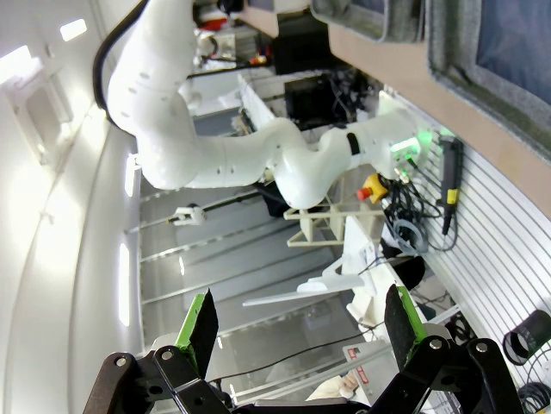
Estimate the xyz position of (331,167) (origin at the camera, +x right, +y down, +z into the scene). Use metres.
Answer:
(0.139, -0.112, 0.715)

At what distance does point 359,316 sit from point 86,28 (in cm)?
503.9

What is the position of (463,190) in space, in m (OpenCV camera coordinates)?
(0.454, -0.062, 0.651)

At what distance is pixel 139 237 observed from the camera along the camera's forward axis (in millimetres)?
3708

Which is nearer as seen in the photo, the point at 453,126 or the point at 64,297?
the point at 453,126

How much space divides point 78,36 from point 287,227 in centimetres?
385.6

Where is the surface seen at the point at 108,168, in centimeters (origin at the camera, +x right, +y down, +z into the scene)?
(-199.9, -58.4, 348.4)

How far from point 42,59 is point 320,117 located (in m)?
2.734

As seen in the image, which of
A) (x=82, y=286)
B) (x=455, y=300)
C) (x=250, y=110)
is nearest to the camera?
(x=455, y=300)

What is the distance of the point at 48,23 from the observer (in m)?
2.296

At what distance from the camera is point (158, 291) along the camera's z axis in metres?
3.223

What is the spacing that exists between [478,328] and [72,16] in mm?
4990

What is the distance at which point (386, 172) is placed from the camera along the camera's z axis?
837 millimetres

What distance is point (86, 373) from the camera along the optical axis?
1718 millimetres

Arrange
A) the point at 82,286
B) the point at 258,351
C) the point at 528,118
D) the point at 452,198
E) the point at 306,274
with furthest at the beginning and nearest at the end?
the point at 306,274 → the point at 258,351 → the point at 82,286 → the point at 452,198 → the point at 528,118

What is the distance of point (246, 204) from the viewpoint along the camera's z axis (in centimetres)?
414.1

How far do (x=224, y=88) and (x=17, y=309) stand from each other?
2359 mm

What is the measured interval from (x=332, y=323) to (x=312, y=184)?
9.020ft

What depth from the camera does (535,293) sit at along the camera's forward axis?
471mm

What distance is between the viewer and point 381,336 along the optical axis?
105.0 centimetres

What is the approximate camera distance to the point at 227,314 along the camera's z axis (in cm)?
316.7

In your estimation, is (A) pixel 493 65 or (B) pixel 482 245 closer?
(A) pixel 493 65

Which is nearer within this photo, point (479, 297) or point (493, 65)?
point (493, 65)
